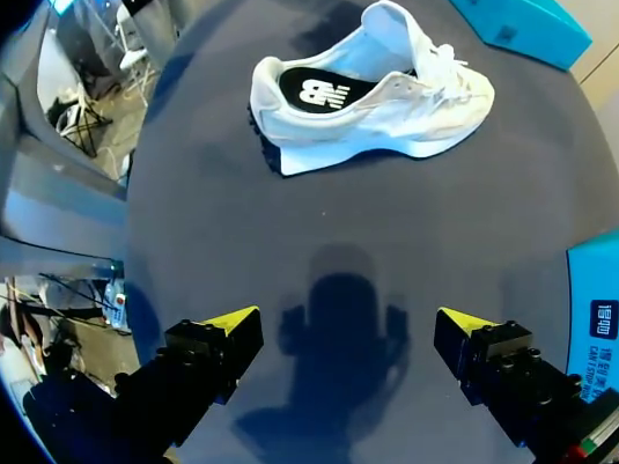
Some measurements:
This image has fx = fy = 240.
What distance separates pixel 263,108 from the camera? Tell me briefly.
187 mm or so.
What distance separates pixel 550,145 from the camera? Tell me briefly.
223 mm or so.
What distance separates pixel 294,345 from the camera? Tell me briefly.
239 mm or so.
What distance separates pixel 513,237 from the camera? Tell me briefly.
219 mm or so.
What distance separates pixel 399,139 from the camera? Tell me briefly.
218 mm or so.
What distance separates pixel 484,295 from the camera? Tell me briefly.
216 mm or so.
